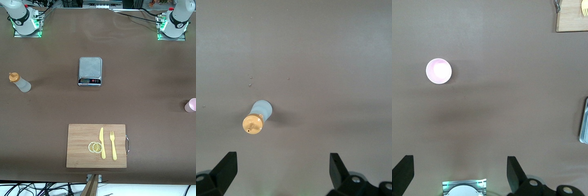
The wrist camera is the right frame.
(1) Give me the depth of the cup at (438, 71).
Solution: About 52.7 cm
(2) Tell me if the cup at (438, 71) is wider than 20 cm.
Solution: No
